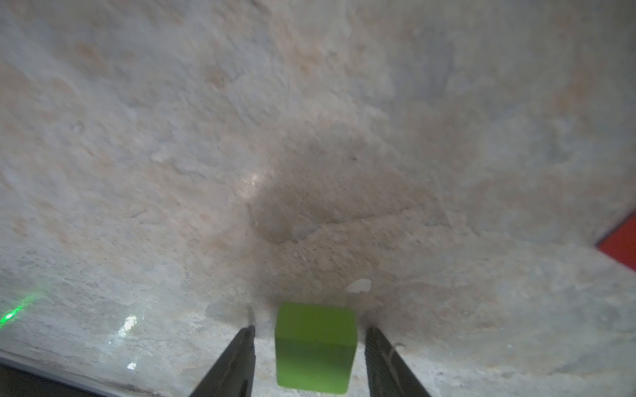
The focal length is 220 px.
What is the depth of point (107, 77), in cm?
6.2
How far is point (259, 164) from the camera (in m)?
0.069
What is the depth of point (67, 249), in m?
0.091
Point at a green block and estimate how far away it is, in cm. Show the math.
Pixel: (316, 334)
Opposite edges: (275, 343), (354, 352)
Size in pixels = sqrt((354 - 275)^2 + (352 - 343)^2) = 80 px
True size: about 2.8 cm
Depth = focal length * true size / size in pixels = 220 * 2.8 / 80 = 7.7 cm
